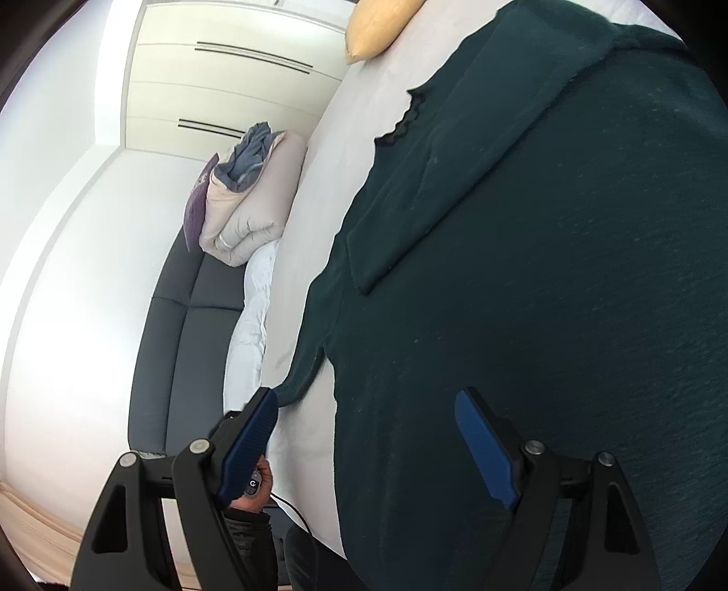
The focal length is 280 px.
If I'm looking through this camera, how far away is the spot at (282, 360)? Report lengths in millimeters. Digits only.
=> 651
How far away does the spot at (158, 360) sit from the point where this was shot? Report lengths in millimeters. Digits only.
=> 1138
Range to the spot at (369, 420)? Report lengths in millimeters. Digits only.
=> 231
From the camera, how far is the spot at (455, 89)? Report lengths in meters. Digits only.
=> 0.197
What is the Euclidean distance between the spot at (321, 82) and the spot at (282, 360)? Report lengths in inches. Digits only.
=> 83.0
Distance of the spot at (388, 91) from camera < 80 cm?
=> Yes
